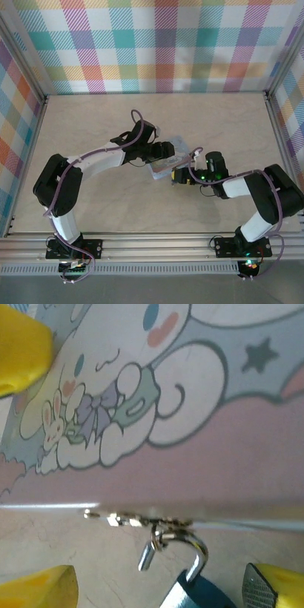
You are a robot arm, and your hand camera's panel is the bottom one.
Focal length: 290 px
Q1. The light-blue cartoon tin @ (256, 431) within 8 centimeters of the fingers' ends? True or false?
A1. true

